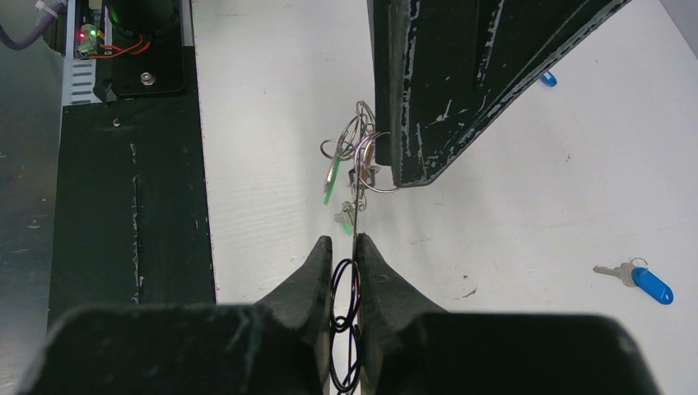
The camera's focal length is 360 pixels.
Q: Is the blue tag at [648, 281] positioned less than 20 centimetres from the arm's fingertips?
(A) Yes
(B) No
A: B
